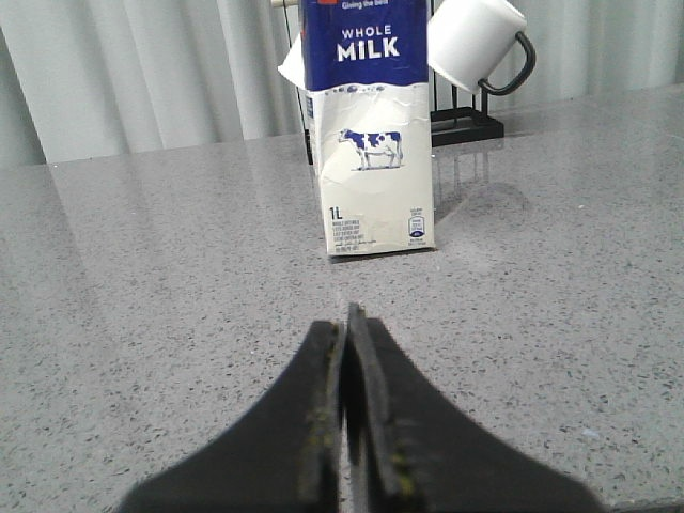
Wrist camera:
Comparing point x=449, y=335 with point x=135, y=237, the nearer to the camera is point x=449, y=335.
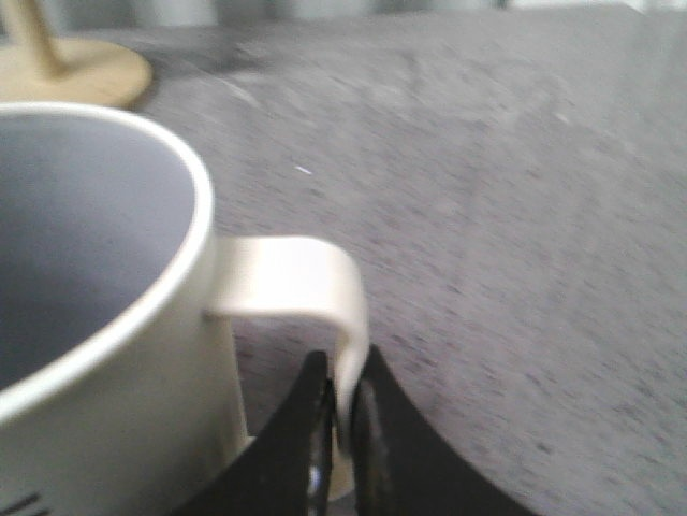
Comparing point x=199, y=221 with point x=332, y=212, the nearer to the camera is point x=199, y=221.
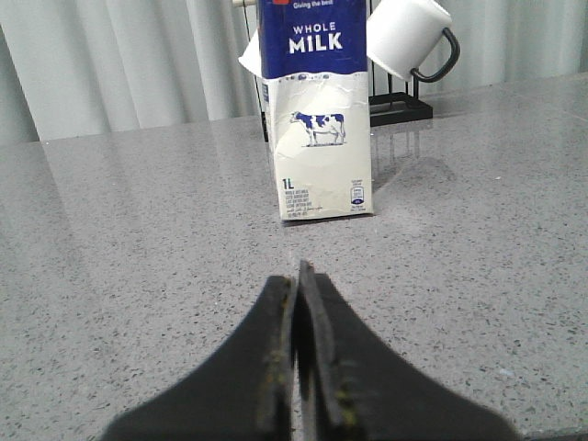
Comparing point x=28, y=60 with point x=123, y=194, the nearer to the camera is point x=123, y=194.
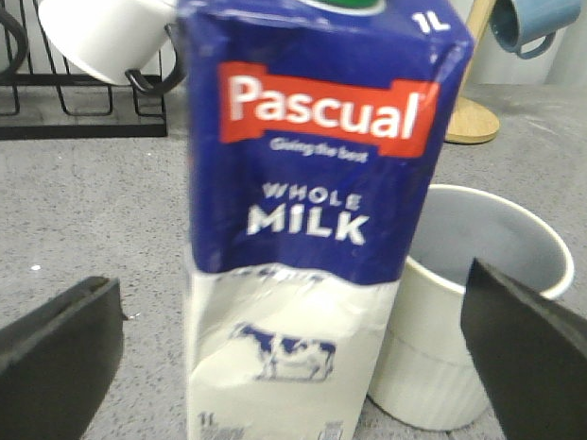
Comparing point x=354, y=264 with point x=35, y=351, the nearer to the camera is point x=35, y=351.
